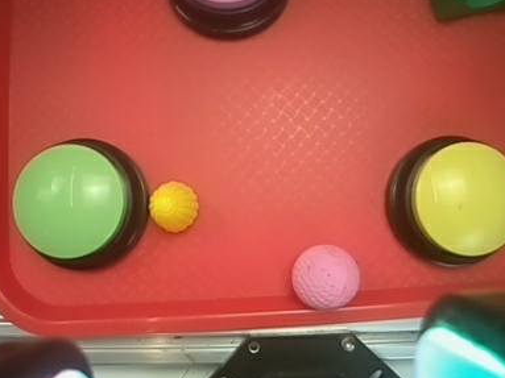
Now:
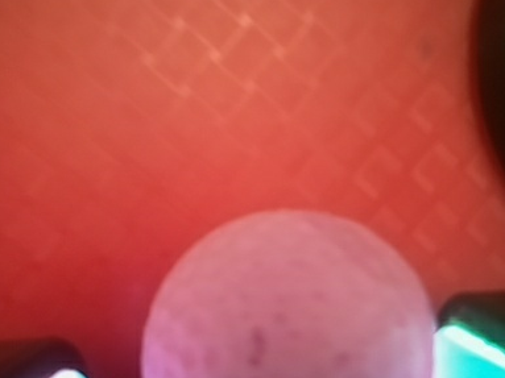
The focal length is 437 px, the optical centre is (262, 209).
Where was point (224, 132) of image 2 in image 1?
[309, 223]
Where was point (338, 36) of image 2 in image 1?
[342, 196]
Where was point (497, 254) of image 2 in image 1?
[394, 262]
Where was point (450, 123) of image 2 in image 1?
[376, 221]
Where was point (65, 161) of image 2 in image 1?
[264, 231]
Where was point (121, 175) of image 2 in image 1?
[280, 235]
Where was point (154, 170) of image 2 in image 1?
[289, 234]
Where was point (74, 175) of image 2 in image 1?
[267, 235]
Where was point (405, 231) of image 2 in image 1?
[362, 253]
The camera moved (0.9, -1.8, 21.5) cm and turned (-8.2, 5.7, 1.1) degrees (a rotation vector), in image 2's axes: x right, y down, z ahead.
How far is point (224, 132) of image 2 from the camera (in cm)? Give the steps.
Same point in image 1: (309, 223)
Lens distortion: small
With the camera's turn undone = (309, 223) rotated by (8.2, -5.7, -1.1) degrees = (265, 160)
Disparity in x = 265 − 224 = 41 px
Pixels from centre = 265 − 262 = 3 px
Depth = (focal length × move right − pixels from centre × move ahead) ÷ disparity = (437 × 0.9 − 3 × 21.5) ÷ 41 = (393.3 − 64.5) ÷ 41 = 328.8 ÷ 41 = 8.0 cm
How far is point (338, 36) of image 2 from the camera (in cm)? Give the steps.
Same point in image 1: (342, 196)
Lens distortion: small
With the camera's turn undone = (342, 196) rotated by (8.2, -5.7, -1.1) degrees = (298, 132)
Disparity in y = 132 − 36 = 96 px
Pixels from centre = 132 − 209 = -77 px
Depth = (focal length × move down − pixels from centre × move ahead) ÷ disparity = (437 × (-1.8) − (-77) × 21.5) ÷ 96 = (-786.6 − (-1655.5)) ÷ 96 = 868.9 ÷ 96 = 9.1 cm
